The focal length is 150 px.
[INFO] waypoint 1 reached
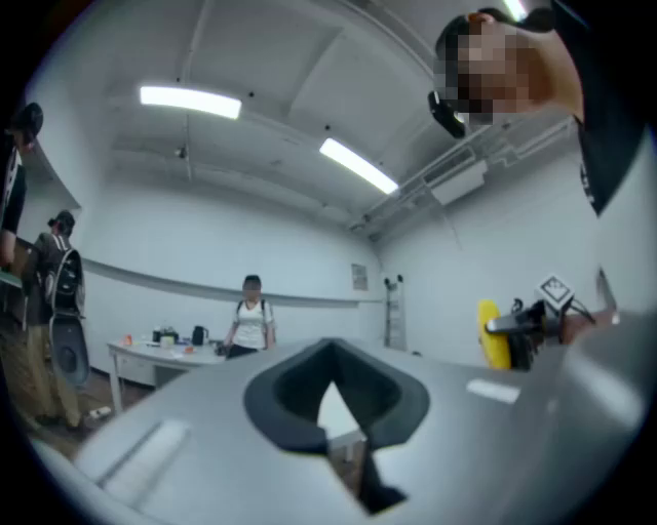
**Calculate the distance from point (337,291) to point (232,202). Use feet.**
7.9

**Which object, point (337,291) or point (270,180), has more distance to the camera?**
point (337,291)

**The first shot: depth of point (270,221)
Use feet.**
8.2

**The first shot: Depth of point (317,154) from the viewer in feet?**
6.4

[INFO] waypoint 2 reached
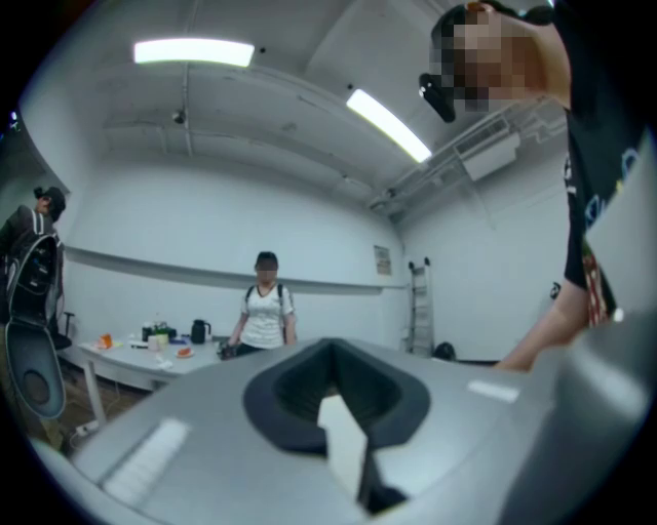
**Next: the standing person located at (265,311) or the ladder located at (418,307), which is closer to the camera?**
standing person

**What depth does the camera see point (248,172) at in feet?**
6.2

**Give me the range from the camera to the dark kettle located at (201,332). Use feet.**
3.6

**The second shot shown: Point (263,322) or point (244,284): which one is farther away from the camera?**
point (244,284)

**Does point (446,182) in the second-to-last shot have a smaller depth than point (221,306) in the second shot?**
no

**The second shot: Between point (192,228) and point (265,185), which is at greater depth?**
point (265,185)

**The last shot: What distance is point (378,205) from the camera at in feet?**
10.0

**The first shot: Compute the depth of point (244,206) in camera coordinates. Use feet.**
7.6

